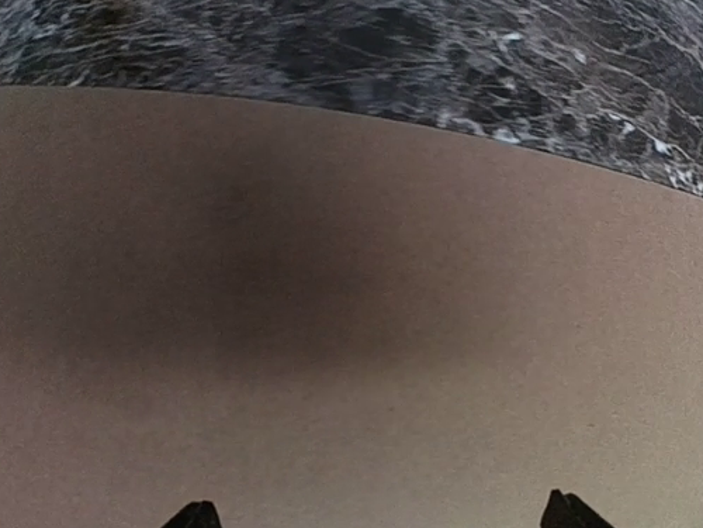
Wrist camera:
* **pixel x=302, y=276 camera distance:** 0.167 metres
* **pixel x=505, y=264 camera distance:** 0.178 metres
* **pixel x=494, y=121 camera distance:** 0.187 metres
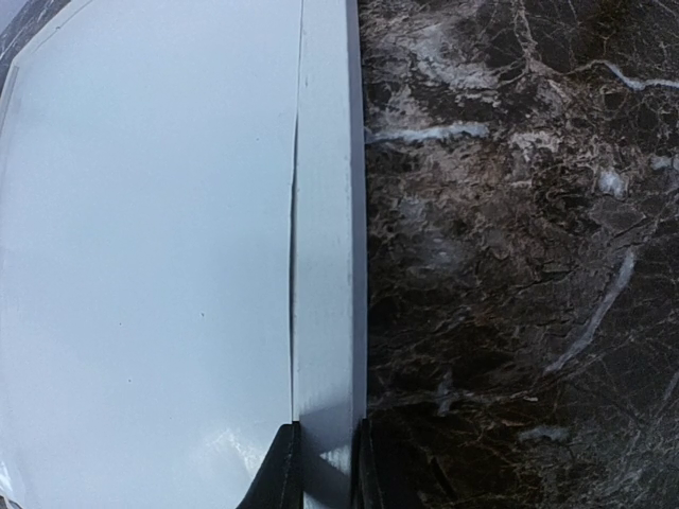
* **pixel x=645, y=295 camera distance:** 0.073 metres
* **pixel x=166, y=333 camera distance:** 0.123 metres
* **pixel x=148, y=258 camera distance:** 0.129 metres
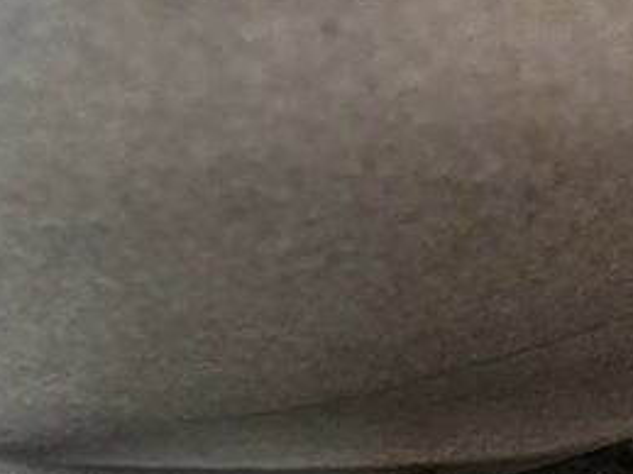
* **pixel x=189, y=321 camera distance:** 0.064 metres
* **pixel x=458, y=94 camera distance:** 0.044 metres
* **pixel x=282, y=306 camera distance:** 0.063 metres
